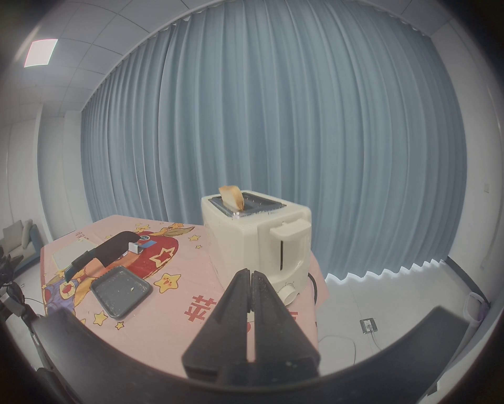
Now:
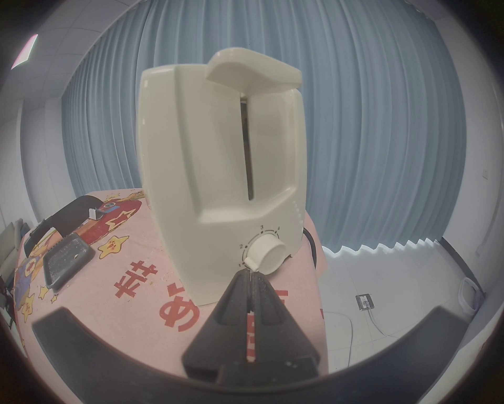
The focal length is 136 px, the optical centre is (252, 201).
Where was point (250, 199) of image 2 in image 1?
[281, 269]
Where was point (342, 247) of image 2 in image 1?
[348, 274]
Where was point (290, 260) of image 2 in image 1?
[298, 296]
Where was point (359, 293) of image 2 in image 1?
[363, 317]
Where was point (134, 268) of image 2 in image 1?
[197, 301]
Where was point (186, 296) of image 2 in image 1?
hidden
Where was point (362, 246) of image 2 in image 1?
[368, 272]
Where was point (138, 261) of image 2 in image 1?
[198, 295]
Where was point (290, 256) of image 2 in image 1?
[299, 293]
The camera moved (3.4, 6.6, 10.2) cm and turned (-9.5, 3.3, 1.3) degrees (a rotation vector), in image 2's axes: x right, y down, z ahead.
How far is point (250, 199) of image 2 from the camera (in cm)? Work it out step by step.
Match in image 1: (281, 269)
Lens distortion: too large to triangulate
Depth ≈ 9.0 cm
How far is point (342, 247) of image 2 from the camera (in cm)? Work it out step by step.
Match in image 1: (348, 274)
Lens distortion: too large to triangulate
Depth ≈ 101.9 cm
